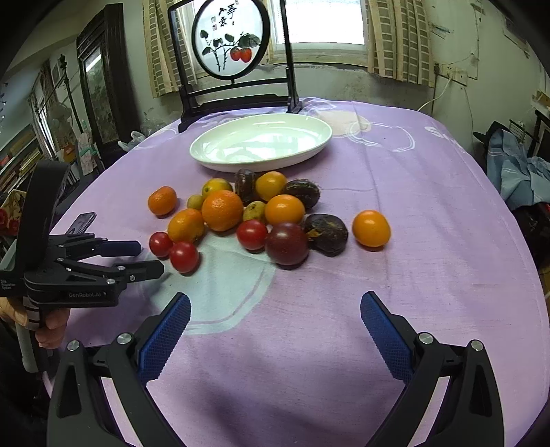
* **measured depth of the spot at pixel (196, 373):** 0.13 m
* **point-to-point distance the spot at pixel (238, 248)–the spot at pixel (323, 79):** 1.11 m
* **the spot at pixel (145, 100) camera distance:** 1.17 m
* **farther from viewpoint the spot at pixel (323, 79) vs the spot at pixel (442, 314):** the spot at pixel (323, 79)
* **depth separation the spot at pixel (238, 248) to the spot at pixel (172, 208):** 0.05 m
